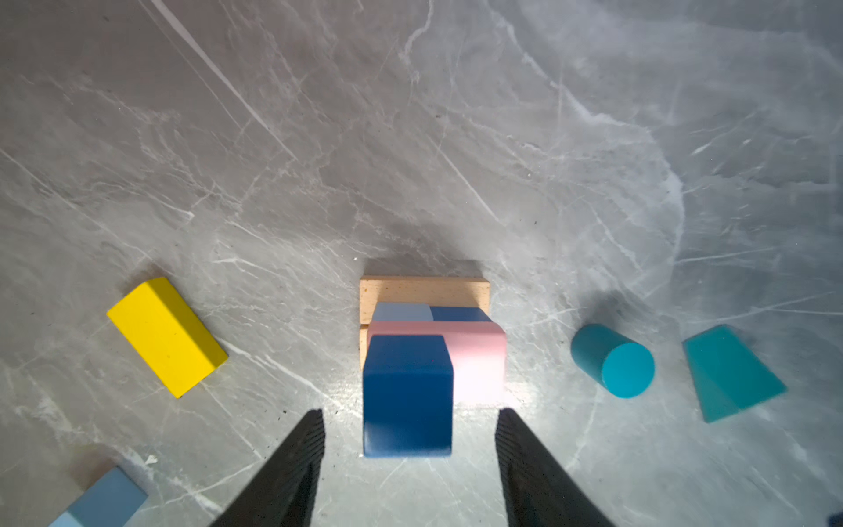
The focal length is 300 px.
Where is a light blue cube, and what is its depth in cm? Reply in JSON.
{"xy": [401, 312], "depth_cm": 15.3}
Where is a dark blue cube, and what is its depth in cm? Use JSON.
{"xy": [407, 393], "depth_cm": 9.6}
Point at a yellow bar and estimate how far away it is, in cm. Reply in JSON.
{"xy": [166, 336], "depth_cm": 16.8}
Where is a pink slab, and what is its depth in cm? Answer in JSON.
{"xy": [479, 356], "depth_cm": 12.7}
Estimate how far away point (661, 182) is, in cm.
18.0
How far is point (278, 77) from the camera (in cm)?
16.8
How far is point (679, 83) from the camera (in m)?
0.174
